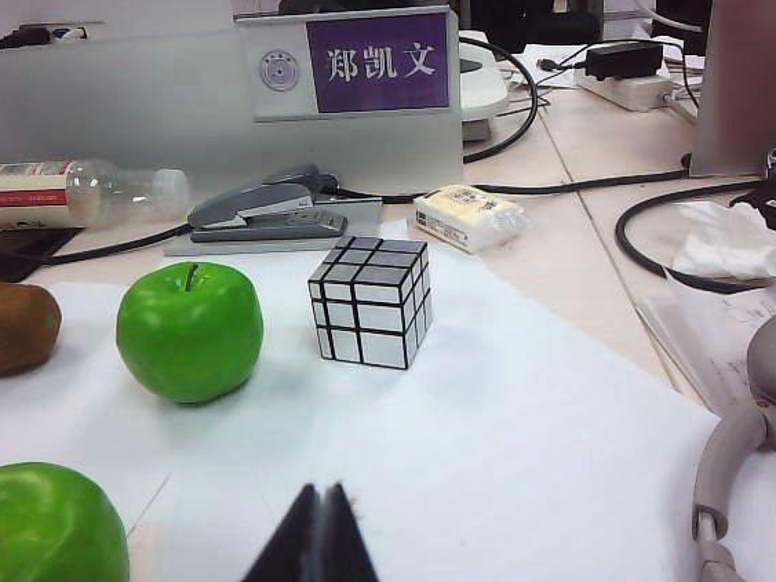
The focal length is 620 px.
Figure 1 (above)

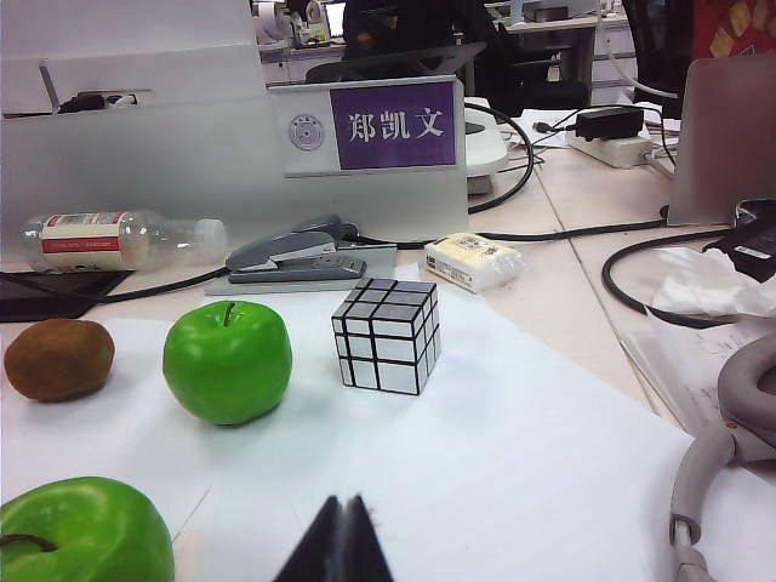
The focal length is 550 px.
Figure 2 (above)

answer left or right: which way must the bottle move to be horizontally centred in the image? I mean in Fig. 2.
right

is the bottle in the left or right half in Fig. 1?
left

